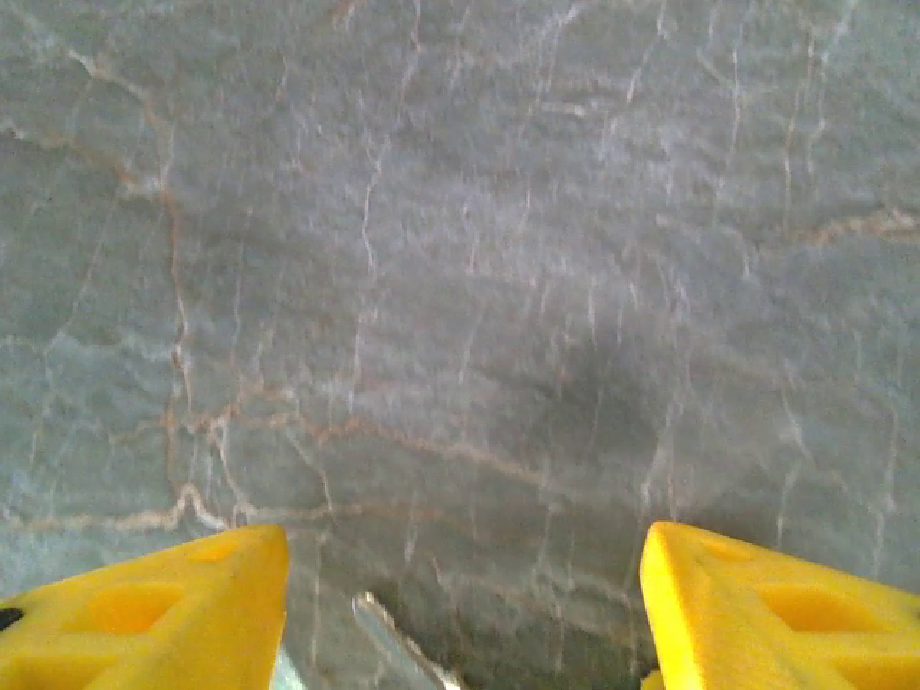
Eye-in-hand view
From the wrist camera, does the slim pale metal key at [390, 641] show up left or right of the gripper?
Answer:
That's left.
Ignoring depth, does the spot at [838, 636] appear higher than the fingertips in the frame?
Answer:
No.
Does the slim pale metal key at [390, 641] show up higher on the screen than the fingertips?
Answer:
No.
